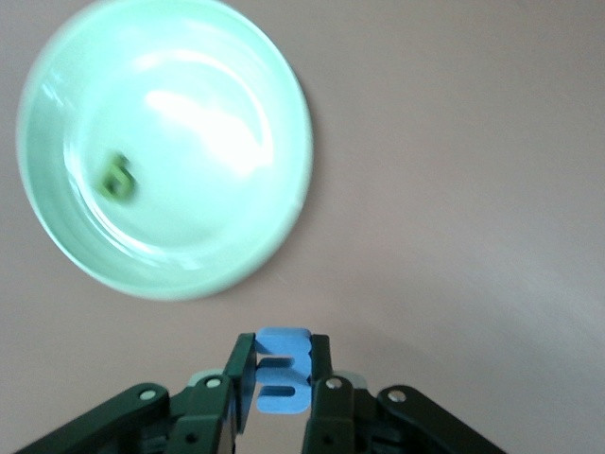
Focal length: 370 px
(1) Depth estimate for the point at [13, 125], please.
Solution: 27.4 cm
(2) Depth estimate for the blue E-like letter at [283, 371], please.
Solution: 14.9 cm
(3) Depth estimate for the point at [270, 229], please.
Solution: 24.5 cm
(4) Depth estimate for the point at [88, 343], please.
Solution: 27.9 cm
(5) Depth estimate for the point at [250, 20], please.
Solution: 25.4 cm
(6) Depth estimate for the point at [586, 144], please.
Solution: 23.9 cm
